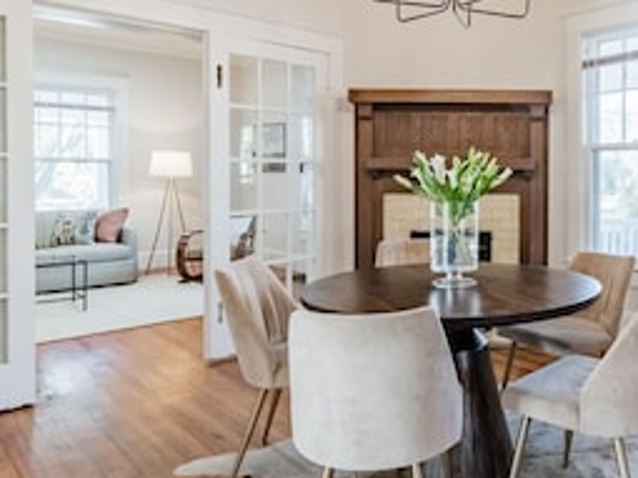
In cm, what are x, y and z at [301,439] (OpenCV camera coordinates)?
(-2, 54, 188)

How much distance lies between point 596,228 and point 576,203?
22cm

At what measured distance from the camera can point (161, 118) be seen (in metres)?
8.64

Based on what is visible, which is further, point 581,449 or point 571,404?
point 581,449

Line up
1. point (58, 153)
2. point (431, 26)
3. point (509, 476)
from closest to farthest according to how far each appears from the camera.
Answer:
point (509, 476) → point (431, 26) → point (58, 153)

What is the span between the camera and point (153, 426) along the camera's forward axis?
3351mm

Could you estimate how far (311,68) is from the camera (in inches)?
177

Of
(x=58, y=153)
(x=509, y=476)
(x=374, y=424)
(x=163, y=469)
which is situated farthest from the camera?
(x=58, y=153)

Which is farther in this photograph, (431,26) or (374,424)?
(431,26)

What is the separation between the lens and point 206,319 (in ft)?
14.0

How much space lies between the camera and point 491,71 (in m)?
4.31

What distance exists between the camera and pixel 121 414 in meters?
3.56

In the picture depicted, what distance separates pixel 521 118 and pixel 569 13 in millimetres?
807

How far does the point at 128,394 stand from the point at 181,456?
967 millimetres

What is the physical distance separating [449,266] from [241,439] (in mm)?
1251

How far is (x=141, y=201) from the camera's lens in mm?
8626

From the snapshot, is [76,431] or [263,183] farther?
[263,183]

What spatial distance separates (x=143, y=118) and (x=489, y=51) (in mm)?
5304

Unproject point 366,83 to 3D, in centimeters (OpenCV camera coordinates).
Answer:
(37, -110, 454)

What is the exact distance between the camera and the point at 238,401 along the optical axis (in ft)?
11.8

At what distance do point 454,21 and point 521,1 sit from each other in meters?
0.51

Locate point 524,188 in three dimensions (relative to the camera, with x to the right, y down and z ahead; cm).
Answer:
(143, -35, 425)

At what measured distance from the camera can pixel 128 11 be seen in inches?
151
